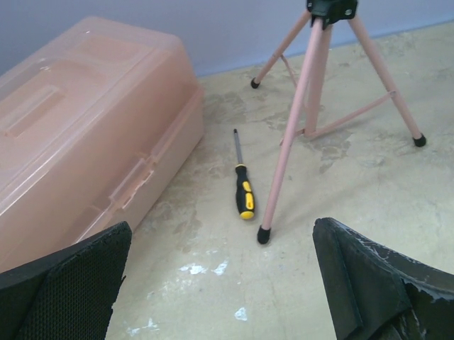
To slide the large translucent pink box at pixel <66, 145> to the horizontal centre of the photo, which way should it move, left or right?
right

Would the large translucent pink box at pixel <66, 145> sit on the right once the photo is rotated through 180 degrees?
yes

